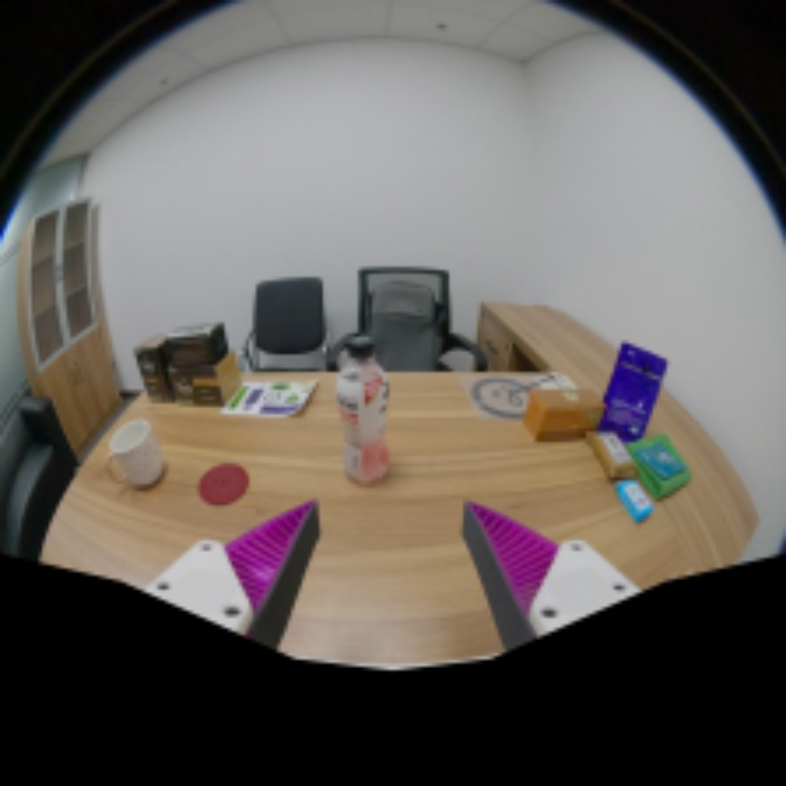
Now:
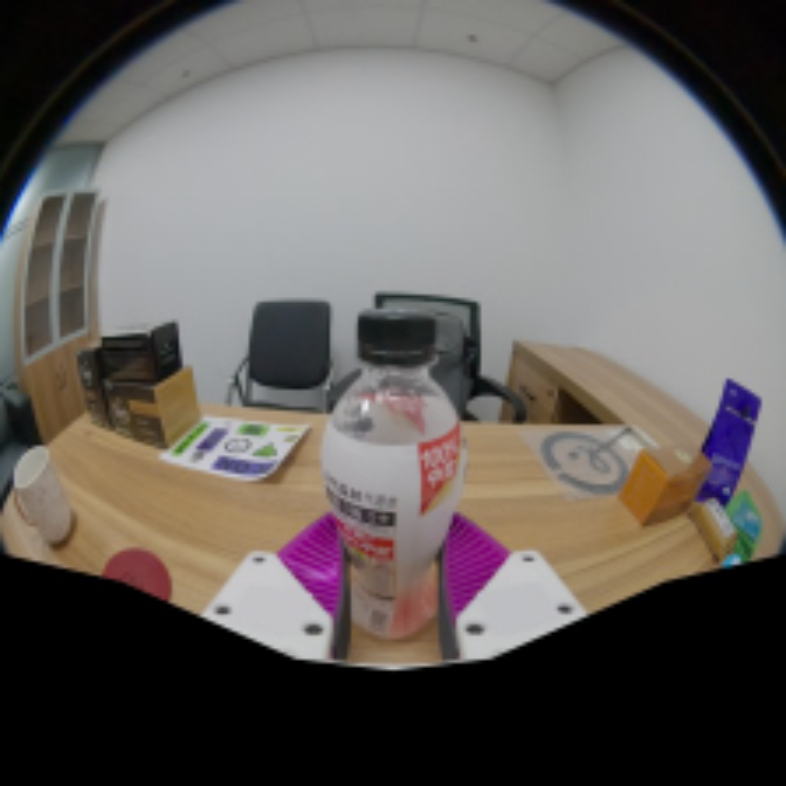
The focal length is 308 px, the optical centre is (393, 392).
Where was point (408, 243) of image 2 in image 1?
[387, 220]
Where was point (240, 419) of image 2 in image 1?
[269, 381]
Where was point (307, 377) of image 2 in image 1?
[306, 342]
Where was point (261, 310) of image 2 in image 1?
[262, 289]
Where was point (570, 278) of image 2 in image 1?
[537, 243]
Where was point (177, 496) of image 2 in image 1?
[241, 431]
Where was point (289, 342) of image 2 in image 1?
[289, 314]
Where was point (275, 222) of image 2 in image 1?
[266, 210]
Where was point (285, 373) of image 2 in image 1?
[288, 341]
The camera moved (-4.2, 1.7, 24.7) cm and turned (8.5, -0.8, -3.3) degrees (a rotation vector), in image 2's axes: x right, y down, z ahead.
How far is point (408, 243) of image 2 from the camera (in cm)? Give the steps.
In image 1: (387, 220)
Lens distortion: too large to triangulate
Depth: about 140.4 cm
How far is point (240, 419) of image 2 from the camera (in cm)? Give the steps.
In image 1: (269, 381)
Lens distortion: too large to triangulate
Depth: about 44.9 cm
